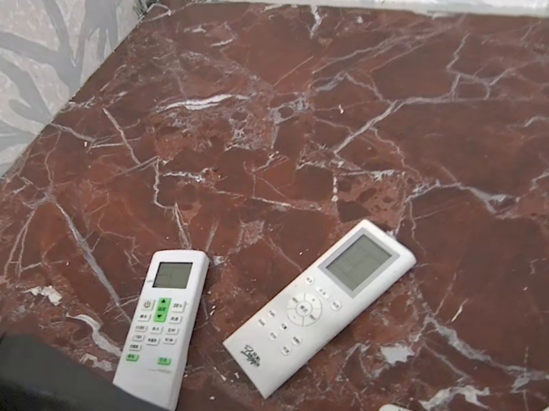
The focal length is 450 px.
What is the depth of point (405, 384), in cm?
31.5
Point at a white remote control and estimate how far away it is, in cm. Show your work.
Location: (365, 261)
Endpoints: (243, 371), (392, 237)
Span in the image = √((392 - 243)² + (371 - 237)²) = 200 px
Actual span ≈ 15.4 cm
Distance = focal length · actual span / span in the image = 450 · 15.4 / 200 = 34.6 cm
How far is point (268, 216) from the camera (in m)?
0.430
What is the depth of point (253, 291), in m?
0.394
